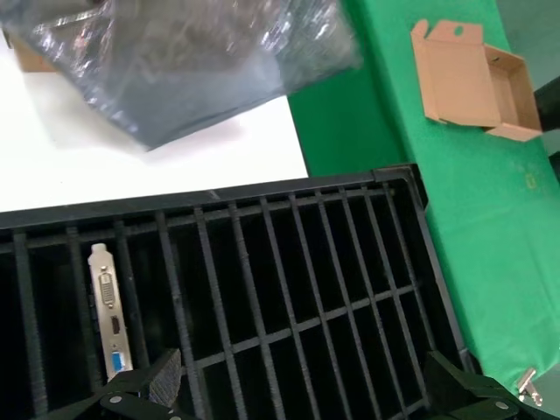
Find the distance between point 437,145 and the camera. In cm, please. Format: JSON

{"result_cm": 79.8}

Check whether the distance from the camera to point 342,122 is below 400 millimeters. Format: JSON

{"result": false}

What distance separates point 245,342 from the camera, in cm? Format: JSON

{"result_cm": 34.9}

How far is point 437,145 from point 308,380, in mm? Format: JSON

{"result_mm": 640}

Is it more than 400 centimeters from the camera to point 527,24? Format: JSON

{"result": false}

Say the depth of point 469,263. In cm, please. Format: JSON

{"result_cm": 76.2}

